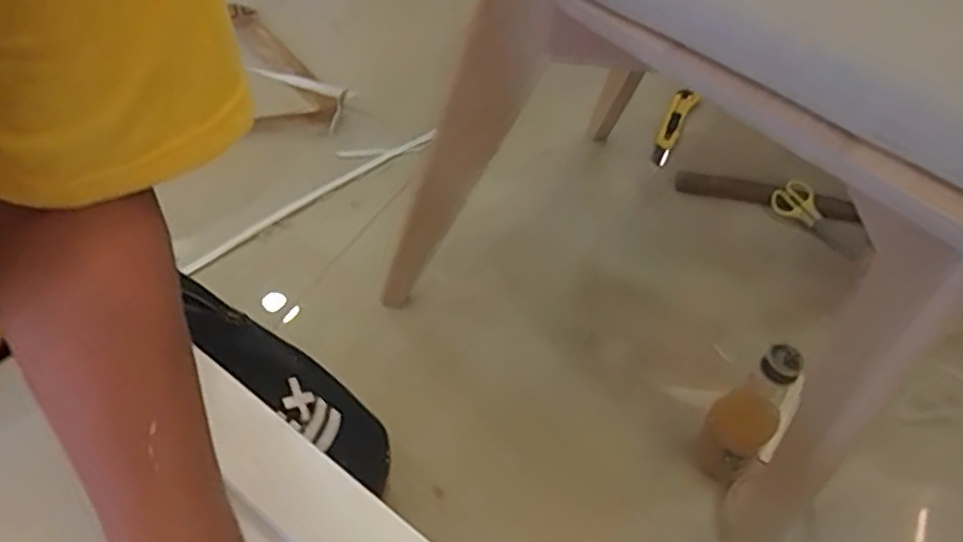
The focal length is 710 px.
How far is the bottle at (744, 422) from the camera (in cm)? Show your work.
Edge pixels: (799, 352), (701, 471)
Actual size ≈ 13.6 cm
Size in the image = √((799 - 701)² + (471 - 352)²) = 154 px
Distance = focal length · actual size / size in the image = 710 · 13.6 / 154 = 62.7 cm
